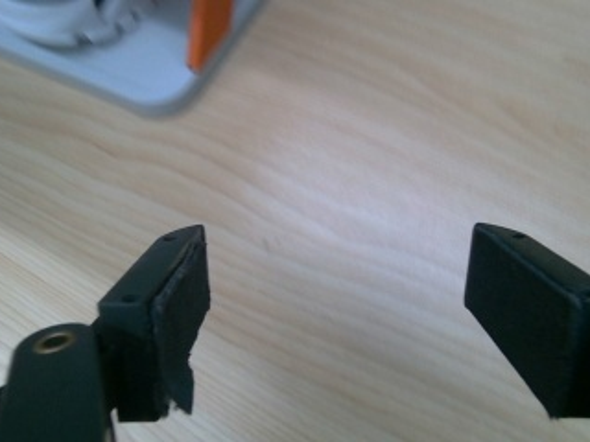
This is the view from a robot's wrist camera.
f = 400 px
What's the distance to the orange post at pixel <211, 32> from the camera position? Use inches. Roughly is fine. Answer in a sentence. The orange post at pixel <211, 32> is at a depth of 8 in.
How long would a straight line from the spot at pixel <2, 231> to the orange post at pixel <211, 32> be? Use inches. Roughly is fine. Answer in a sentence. The orange post at pixel <211, 32> lies at a distance from the spot at pixel <2, 231> of about 6 in.
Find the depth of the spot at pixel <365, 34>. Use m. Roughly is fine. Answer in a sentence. The z-distance from the camera to the spot at pixel <365, 34> is 0.25 m.
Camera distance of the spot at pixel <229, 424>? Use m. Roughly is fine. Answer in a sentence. Along the camera's viewing axis, the spot at pixel <229, 424> is 0.16 m out.
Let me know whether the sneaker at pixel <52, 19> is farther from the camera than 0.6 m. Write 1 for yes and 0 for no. 0
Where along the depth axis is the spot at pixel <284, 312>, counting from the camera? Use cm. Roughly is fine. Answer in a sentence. The distance between the lens and the spot at pixel <284, 312> is 18 cm.
